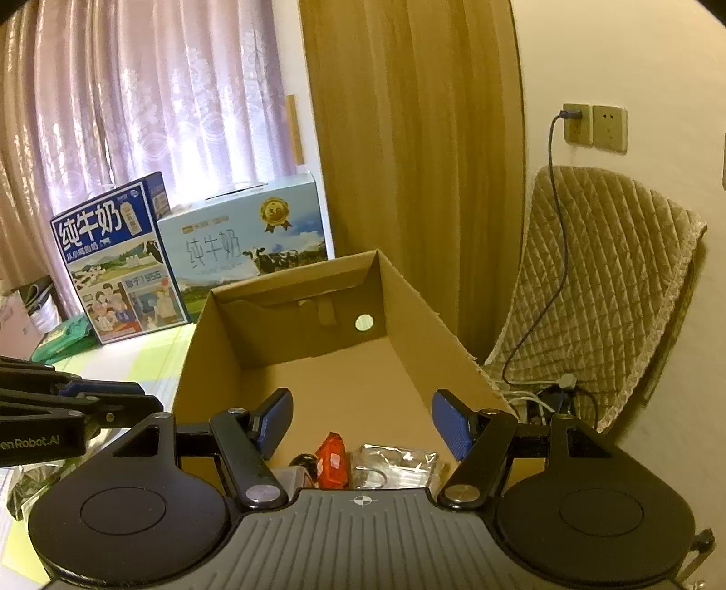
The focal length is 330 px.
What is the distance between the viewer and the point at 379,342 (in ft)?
1.481

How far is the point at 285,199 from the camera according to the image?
1.632 feet

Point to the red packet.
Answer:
(334, 459)

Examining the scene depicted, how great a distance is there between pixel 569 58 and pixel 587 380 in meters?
0.651

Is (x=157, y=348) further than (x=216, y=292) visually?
Yes

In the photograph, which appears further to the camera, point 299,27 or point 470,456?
point 299,27

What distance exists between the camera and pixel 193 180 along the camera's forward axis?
1.245 meters

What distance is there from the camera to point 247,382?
41.3 cm

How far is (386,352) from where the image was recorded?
16.95 inches

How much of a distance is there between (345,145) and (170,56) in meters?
1.119

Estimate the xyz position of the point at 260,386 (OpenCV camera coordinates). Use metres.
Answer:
(-0.122, 0.097, 0.407)

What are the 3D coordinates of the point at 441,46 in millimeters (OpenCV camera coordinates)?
(177, -549, 529)

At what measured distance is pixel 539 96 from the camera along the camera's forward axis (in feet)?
1.845

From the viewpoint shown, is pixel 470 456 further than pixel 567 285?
No

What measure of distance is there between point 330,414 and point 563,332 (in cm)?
52.1

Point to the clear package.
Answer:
[399,463]

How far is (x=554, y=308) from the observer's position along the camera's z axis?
0.626m

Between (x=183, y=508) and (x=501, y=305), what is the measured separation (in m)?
0.956

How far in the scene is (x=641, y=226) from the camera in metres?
0.384
